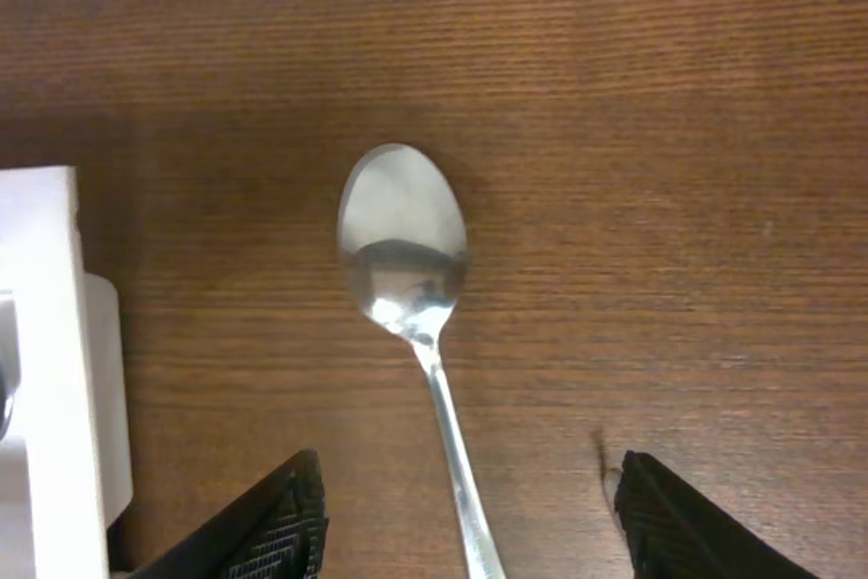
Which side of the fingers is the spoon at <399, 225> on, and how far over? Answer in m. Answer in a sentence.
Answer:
With respect to the gripper tips, the lateral displacement of the spoon at <399, 225> is 0.022 m left.
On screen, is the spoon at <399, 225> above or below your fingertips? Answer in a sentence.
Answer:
In the image, the spoon at <399, 225> is above the fingertips.
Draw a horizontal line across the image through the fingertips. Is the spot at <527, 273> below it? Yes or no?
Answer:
No.
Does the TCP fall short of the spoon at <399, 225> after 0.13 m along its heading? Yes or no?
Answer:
No
